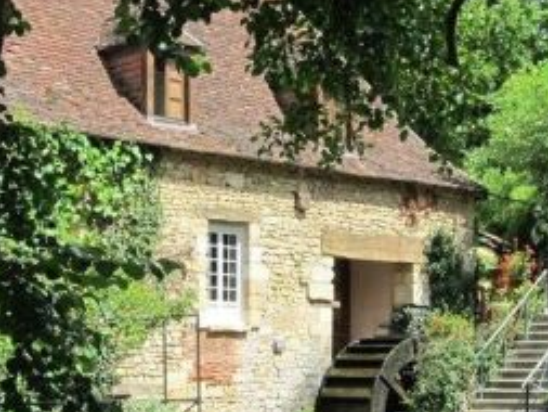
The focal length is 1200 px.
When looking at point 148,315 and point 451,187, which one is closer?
point 148,315

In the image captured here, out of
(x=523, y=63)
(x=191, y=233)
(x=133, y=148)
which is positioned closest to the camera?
(x=133, y=148)

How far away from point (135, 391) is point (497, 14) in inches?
464

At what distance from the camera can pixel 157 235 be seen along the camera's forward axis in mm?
15387

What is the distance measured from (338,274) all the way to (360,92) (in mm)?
15620

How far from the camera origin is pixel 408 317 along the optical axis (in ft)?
61.9

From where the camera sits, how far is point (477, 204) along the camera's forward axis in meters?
22.4

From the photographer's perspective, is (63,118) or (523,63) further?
(523,63)

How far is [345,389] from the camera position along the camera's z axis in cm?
1742

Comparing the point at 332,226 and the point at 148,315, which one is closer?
the point at 148,315

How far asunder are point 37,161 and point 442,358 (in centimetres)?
1275

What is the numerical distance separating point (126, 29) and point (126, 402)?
395 inches

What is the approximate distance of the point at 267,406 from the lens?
1726 centimetres

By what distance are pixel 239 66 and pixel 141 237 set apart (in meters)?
4.37

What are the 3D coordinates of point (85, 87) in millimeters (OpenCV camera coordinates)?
(-2426, -1517, 15514)

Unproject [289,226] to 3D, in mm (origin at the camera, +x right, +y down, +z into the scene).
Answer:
(221, 302, 17568)

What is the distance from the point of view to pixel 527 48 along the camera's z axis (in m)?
25.0

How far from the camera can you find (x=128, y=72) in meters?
15.9

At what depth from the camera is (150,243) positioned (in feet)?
50.0

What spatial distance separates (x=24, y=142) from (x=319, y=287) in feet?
44.2

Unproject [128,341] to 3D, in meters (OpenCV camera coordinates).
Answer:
(-1.71, 1.60, 14.11)

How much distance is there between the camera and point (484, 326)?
61.9 ft

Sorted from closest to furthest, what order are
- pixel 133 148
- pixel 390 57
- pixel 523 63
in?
1. pixel 390 57
2. pixel 133 148
3. pixel 523 63
